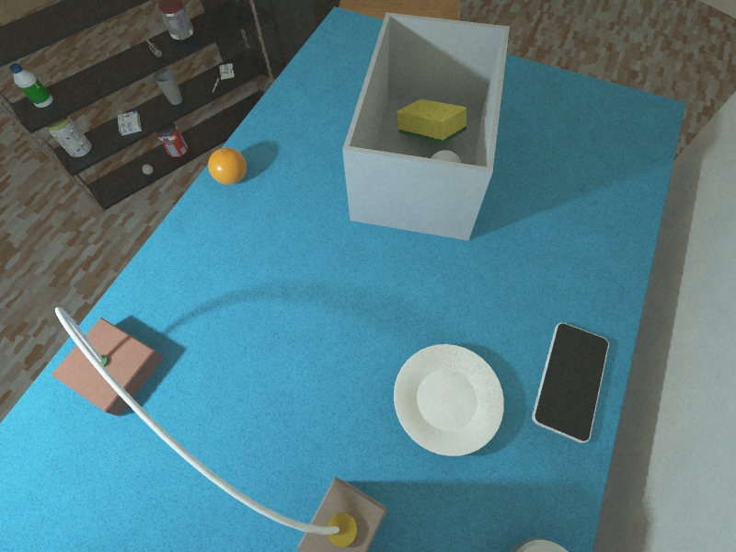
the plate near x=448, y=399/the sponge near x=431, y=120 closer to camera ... plate
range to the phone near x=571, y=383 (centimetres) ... 60.2
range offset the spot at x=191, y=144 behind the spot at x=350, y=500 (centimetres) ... 148.2
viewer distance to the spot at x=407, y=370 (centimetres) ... 60.7
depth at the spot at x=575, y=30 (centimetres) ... 220.2
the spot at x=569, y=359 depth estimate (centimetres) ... 61.7
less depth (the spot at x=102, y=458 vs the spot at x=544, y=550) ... spot at x=544, y=550
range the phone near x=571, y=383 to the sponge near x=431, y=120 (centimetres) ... 46.1
